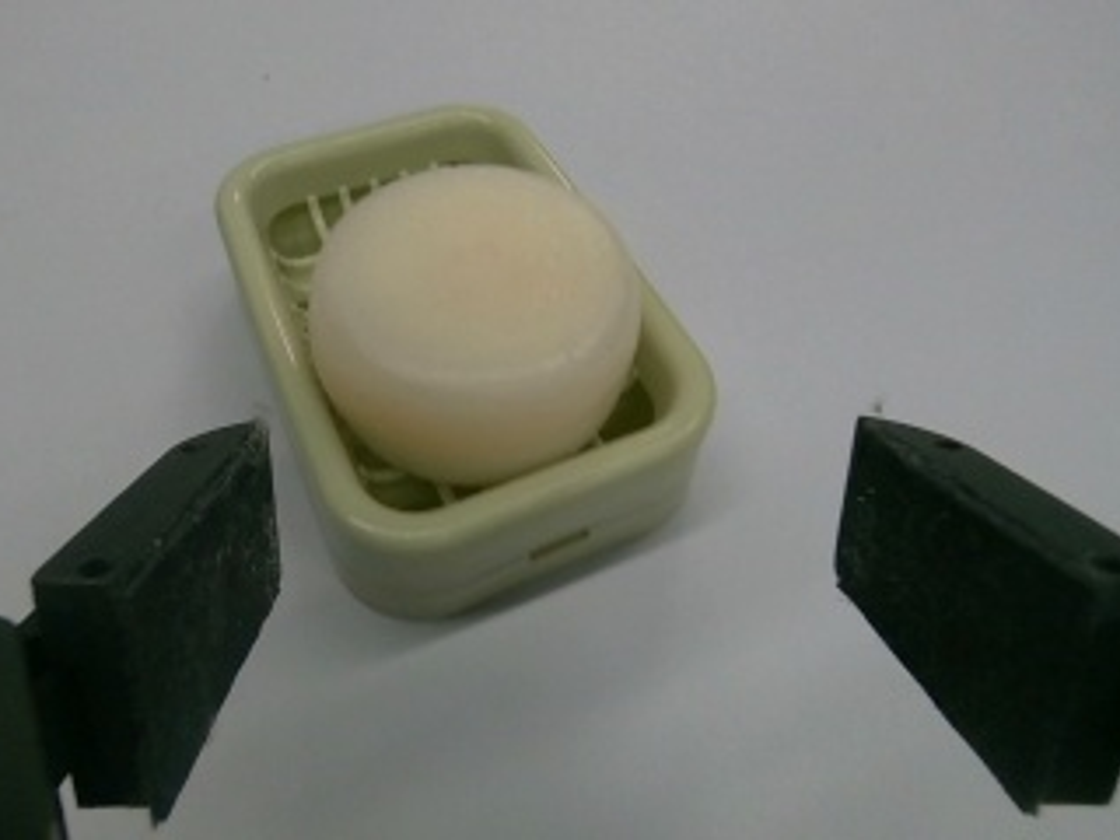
Operator: Is the round cream soap bar to the right of the pale green soap dish seen at column 656, row 449 or to the left of it, in the image?
Robot: left
Operator: Quick check: is the round cream soap bar less than 3 cm wide? Return a boolean.
Robot: false
